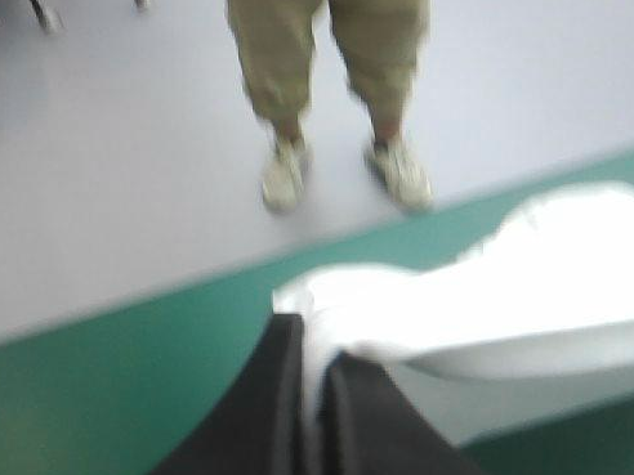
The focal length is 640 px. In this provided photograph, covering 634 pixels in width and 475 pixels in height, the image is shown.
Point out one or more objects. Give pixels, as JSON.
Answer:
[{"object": "T-shirt", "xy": [548, 287]}]

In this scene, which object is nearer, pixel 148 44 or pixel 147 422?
pixel 147 422

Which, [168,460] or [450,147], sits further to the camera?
[450,147]

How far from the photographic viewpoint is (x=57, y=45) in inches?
90.09

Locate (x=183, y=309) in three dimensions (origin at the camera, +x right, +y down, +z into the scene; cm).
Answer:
(-11.5, 6.2, 55.3)

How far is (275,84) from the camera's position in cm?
126.4

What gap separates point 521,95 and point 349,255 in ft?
4.535

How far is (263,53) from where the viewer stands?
116.7cm

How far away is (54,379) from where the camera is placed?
52.5 cm

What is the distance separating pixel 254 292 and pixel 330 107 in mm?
1444

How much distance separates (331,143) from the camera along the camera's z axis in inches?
71.82

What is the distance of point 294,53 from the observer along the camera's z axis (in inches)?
46.32

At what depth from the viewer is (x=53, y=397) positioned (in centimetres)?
51.5

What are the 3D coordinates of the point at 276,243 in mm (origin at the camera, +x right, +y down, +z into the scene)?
(-103, 16, 1620)

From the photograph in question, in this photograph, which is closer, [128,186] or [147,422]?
[147,422]

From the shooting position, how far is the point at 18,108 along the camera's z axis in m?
2.068

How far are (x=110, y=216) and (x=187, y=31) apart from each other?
0.888 meters

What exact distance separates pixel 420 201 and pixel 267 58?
595mm
